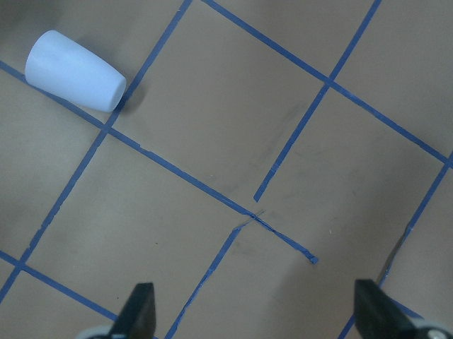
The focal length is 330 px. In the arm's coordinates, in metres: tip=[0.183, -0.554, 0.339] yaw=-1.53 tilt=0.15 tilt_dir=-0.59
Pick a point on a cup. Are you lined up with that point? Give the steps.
Cup: pixel (60, 67)
Going straight down, the gripper lands at: (216, 210)
Gap right in the picture ≈ -0.193 m
Gap up in the picture ≈ 0.194 m
Picture right, in the arm's axes = (cos(yaw), sin(yaw)) = (cos(-1.53), sin(-1.53)) = (0.041, -0.999)
Picture up, in the arm's axes = (-sin(yaw), cos(yaw)) = (0.999, 0.041)
Move = gap right × picture right + gap up × picture up = -0.193 × (0.041, -0.999) + 0.194 × (0.999, 0.041) = (0.186, 0.201) m
Goal = tip + move = (0.183, -0.554) + (0.186, 0.201) = (0.369, -0.353) m
Length of the move = √(0.186² + 0.201²) = 0.274 m
Lined up (within 0.02 m)? 0.274 ≥ 0.02, so no
